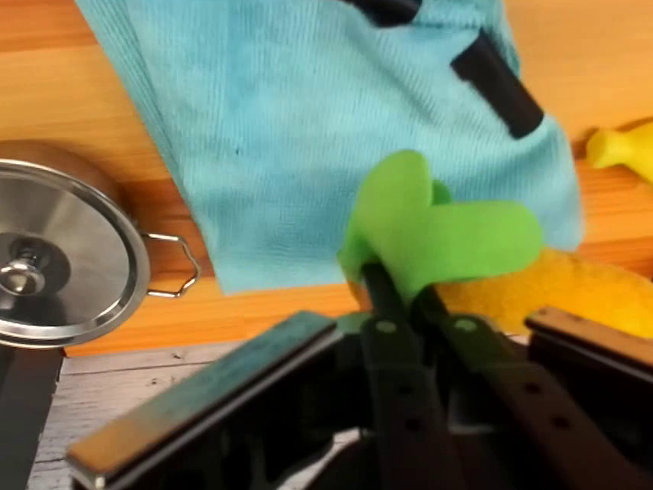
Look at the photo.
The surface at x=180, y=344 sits 0.300 metres from the camera.
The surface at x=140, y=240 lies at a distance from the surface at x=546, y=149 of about 0.171 metres.
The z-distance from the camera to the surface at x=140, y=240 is 0.228 metres.
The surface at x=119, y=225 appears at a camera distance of 0.223 metres.
